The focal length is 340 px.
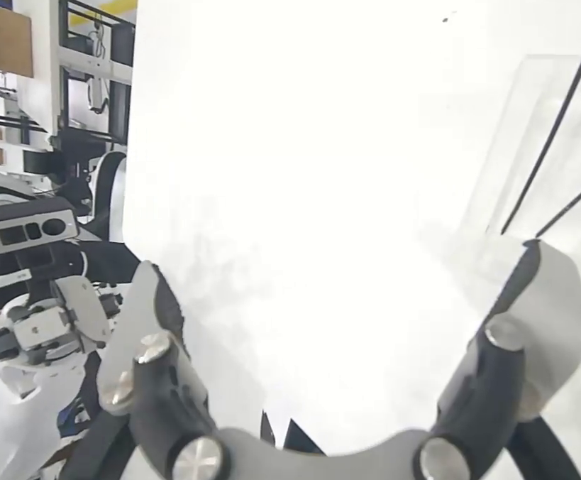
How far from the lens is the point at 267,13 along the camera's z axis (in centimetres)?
32.1

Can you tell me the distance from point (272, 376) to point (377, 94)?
0.939 ft

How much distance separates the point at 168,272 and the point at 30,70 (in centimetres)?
146.0

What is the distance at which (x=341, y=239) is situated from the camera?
0.266 metres

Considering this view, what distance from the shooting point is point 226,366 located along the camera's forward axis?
41.0 centimetres

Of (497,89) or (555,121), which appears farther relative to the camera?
(497,89)

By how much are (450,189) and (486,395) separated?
0.167 meters

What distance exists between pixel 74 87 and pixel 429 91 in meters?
3.399

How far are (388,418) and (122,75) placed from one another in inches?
66.94

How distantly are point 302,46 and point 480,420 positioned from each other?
31.3 centimetres

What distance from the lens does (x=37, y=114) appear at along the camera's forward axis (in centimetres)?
149.7

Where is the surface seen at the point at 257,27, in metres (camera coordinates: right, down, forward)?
(-0.027, -0.217, 0.335)

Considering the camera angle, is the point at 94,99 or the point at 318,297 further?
the point at 94,99

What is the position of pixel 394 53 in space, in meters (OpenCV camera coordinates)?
(0.078, -0.135, 0.223)

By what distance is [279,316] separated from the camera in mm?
329

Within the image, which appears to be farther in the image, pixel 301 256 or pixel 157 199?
pixel 157 199

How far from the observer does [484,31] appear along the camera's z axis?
17.8cm

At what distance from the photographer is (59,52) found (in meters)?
1.316

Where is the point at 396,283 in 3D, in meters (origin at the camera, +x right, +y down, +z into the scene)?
(0.083, 0.031, 0.227)

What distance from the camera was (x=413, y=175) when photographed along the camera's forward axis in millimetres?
215

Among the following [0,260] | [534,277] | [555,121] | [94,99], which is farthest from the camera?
[94,99]

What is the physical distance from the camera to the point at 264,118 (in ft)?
1.098

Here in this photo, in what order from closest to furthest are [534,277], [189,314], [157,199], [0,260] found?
[534,277] → [0,260] → [189,314] → [157,199]
